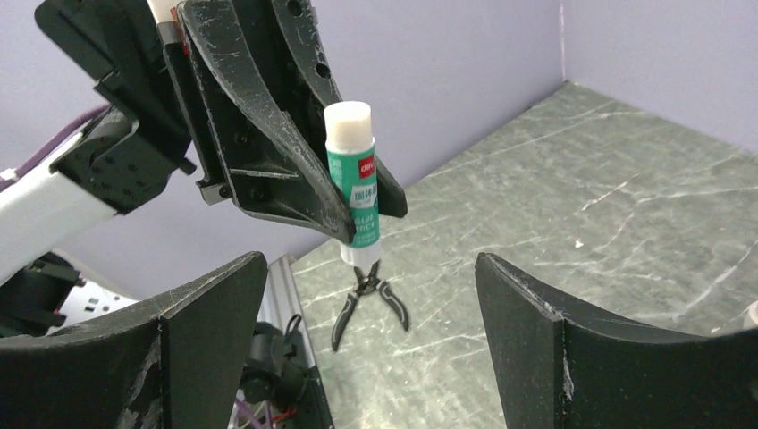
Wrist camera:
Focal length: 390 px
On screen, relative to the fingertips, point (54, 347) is lower.
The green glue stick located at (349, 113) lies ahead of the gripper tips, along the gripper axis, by 40 mm.
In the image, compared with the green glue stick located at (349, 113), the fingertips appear lower.
